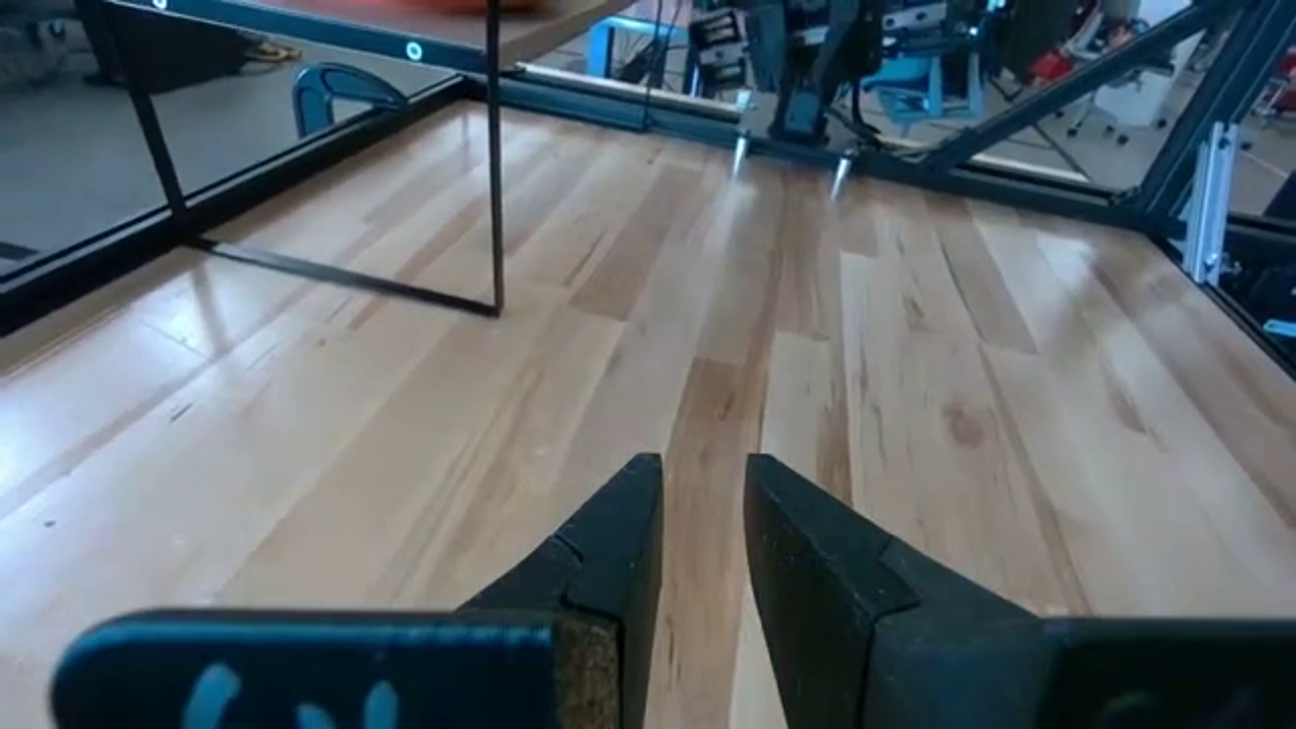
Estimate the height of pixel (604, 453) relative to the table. 0.000 meters
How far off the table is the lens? 0.216 meters
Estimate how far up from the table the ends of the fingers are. 0.137 meters
